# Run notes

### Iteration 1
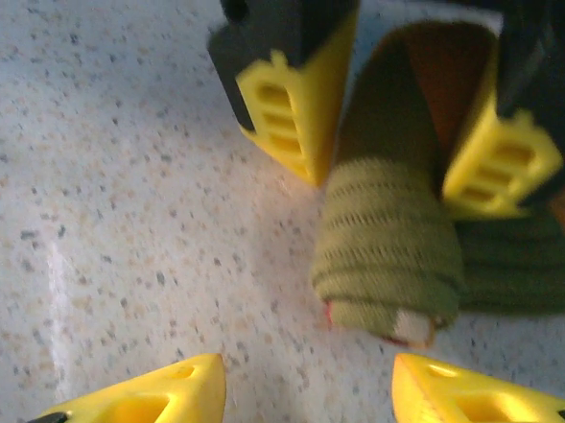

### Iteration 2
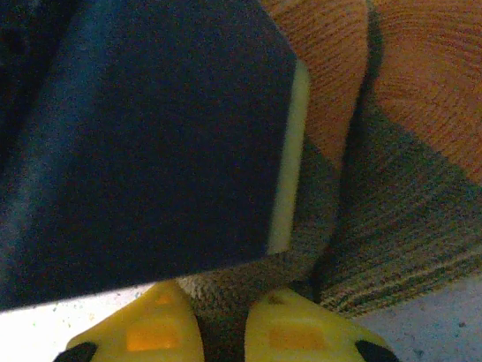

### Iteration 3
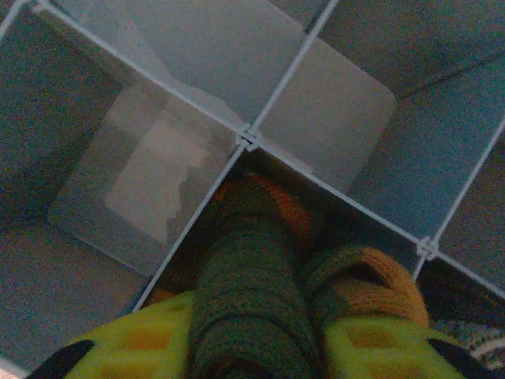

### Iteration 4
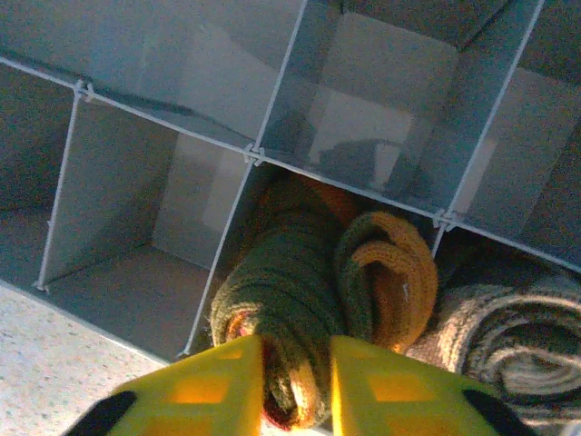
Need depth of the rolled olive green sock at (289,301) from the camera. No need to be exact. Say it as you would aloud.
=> nine centimetres
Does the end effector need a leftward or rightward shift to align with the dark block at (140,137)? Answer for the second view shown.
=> left
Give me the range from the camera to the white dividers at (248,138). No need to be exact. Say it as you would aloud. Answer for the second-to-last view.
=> nine centimetres
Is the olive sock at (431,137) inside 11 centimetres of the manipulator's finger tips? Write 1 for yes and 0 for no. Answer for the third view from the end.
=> 1
